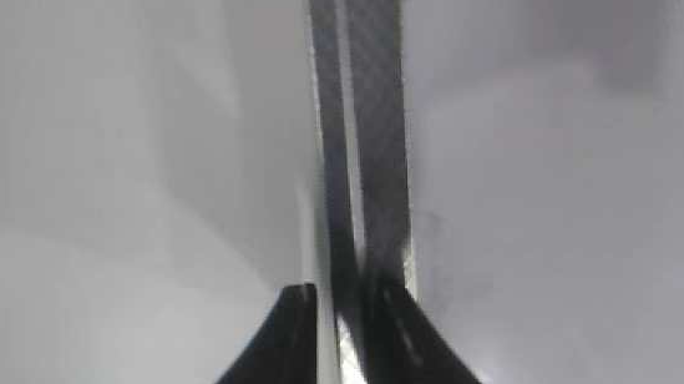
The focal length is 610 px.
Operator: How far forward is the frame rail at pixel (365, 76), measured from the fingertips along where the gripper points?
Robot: 18 millimetres
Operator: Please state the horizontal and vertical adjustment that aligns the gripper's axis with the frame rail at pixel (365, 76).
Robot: right 3 millimetres, then up 50 millimetres
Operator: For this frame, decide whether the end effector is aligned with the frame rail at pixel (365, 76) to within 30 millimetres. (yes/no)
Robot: no
